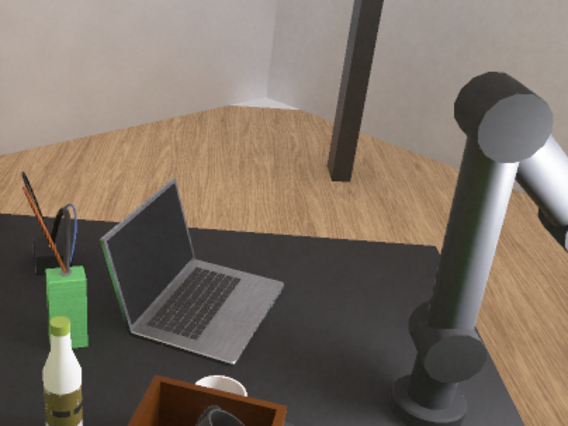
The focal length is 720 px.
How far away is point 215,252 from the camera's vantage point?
1762 mm

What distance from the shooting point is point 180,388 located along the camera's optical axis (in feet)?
3.409

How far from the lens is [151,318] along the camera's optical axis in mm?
1454

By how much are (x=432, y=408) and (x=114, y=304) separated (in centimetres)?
67.0

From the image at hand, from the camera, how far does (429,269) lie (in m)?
1.814

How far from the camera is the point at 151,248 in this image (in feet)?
4.925

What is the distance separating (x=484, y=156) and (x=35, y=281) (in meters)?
0.974

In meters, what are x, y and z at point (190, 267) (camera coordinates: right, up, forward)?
(-0.218, -0.127, 1.657)

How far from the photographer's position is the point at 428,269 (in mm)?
1813

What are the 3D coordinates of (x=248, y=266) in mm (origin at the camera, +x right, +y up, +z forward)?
(-87, -128, 1720)

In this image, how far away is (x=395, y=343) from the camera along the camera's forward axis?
150.9cm

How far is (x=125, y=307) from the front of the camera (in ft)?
4.565
